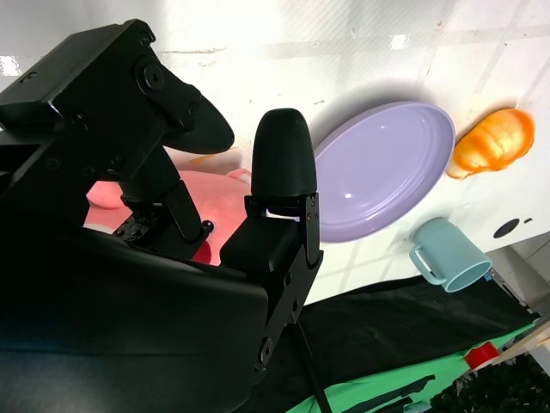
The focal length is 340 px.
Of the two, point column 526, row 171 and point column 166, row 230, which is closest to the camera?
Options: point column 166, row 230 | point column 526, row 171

point column 166, row 230

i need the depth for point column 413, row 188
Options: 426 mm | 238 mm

426 mm

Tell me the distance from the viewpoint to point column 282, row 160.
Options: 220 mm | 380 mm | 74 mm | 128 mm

128 mm

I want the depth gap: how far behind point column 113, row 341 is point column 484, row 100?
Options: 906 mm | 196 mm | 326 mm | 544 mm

326 mm

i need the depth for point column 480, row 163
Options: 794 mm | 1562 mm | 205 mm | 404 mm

404 mm

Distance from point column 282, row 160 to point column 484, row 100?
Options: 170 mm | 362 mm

362 mm

